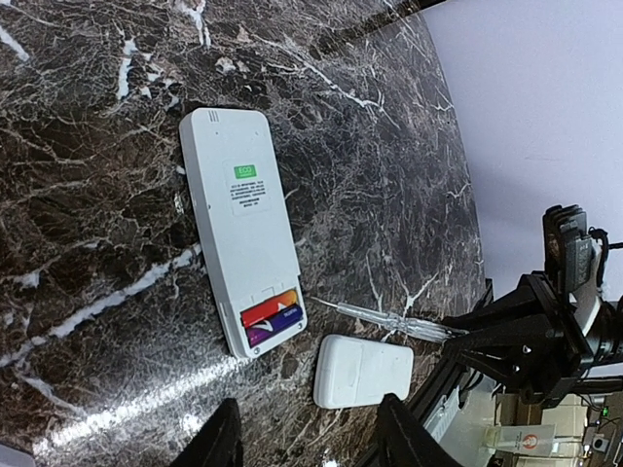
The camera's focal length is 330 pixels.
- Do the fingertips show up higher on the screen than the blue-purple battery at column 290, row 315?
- No.
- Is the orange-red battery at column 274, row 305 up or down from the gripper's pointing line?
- To aim directly at the orange-red battery at column 274, row 305, the end effector must shift, in its own frame, down.
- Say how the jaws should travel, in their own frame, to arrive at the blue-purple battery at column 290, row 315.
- You'd move 11 mm to the left, 35 mm down and 95 mm forward.
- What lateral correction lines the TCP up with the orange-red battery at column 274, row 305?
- It's 20 mm to the left.
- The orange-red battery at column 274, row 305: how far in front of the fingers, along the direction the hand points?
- The orange-red battery at column 274, row 305: 91 mm.
